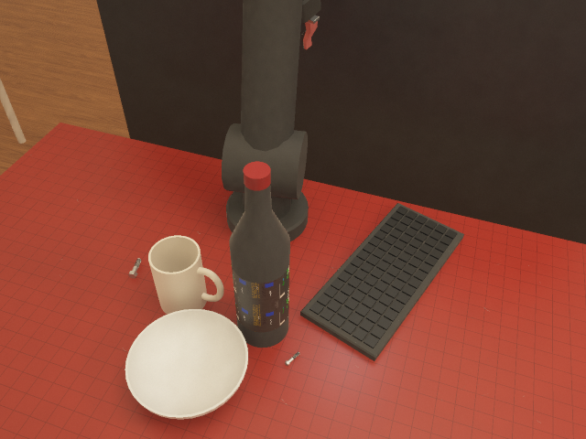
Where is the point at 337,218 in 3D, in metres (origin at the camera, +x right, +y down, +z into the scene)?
(0.080, -0.002, 0.967)

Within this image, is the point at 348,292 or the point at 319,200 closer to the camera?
the point at 348,292

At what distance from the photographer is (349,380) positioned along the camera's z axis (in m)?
0.742

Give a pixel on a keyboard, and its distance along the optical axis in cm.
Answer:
[383,280], 84.7 cm

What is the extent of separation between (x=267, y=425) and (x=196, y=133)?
859 mm

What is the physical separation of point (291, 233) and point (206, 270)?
0.196 meters

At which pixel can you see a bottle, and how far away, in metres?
[260,263], 0.645 metres

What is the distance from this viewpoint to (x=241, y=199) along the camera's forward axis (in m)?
0.946

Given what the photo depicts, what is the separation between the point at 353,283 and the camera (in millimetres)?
841

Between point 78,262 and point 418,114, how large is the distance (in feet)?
2.375

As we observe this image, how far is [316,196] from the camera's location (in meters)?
1.008

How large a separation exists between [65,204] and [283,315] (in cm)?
49.2

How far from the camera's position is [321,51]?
1.102m

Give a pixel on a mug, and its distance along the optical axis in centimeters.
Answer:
[181,283], 75.4 centimeters

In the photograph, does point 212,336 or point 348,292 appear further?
point 348,292

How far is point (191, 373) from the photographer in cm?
74.2

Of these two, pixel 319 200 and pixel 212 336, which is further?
pixel 319 200

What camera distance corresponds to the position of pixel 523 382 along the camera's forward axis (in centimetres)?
74.4

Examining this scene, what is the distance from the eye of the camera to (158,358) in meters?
0.752

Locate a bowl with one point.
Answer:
(187, 363)

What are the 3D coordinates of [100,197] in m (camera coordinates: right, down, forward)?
(-0.357, -0.042, 0.997)
